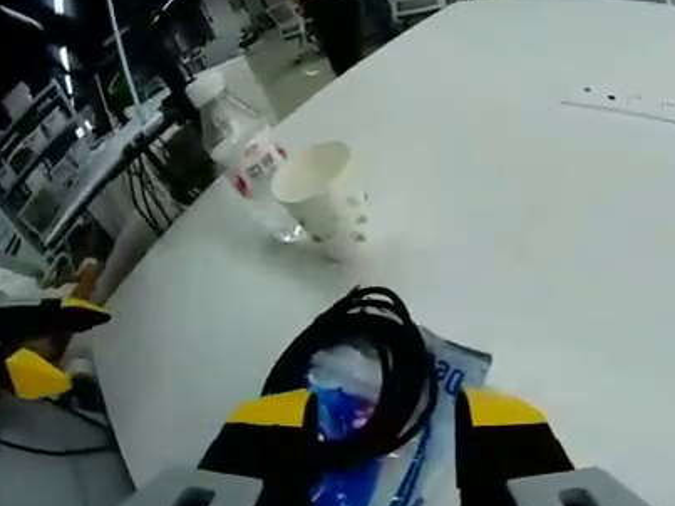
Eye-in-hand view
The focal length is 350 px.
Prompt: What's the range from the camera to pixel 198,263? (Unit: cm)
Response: It's roughly 40 cm from the lens.

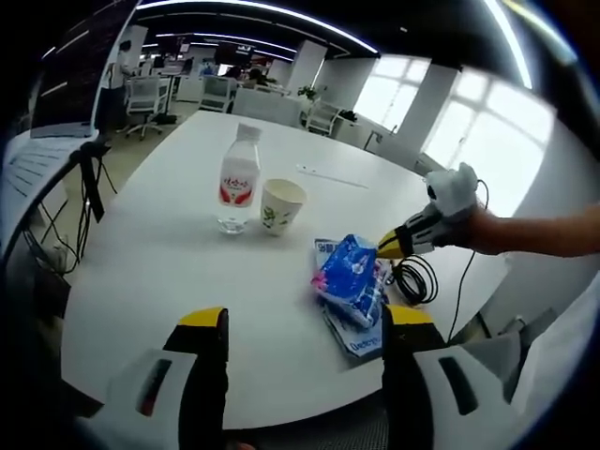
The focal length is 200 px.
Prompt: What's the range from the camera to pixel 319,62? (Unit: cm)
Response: It's roughly 454 cm from the lens.

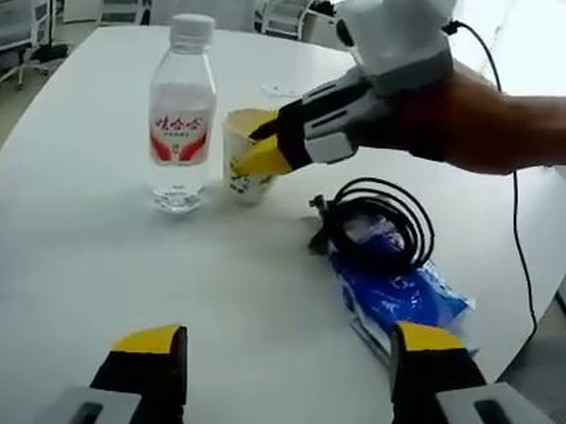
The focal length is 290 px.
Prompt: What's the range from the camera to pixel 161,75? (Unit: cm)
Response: It's roughly 18 cm from the lens.

